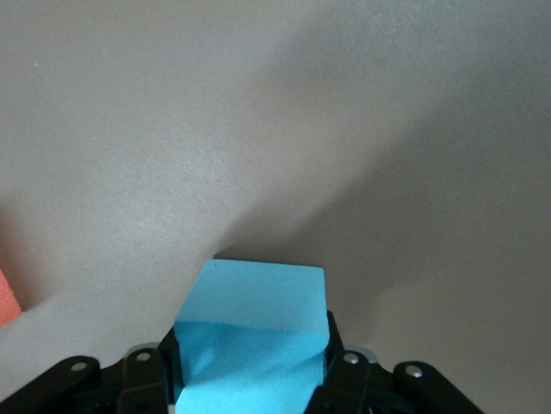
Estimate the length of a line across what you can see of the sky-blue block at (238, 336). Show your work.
Actual span ≈ 5.7 cm
Edge pixels: (176, 336), (328, 336)
Span in pixels = 328 - 176 = 152 px
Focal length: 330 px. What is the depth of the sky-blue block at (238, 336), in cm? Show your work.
Distance from the camera = focal length · actual span / span in pixels = 330 · 5.7 / 152 = 12.4 cm
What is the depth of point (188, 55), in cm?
15.7
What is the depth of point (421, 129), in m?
0.157
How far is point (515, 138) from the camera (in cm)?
15.5
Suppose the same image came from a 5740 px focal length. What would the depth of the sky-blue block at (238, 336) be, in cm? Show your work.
Distance from the camera = focal length · actual span / span in pixels = 5740 · 5.7 / 152 = 215.2 cm
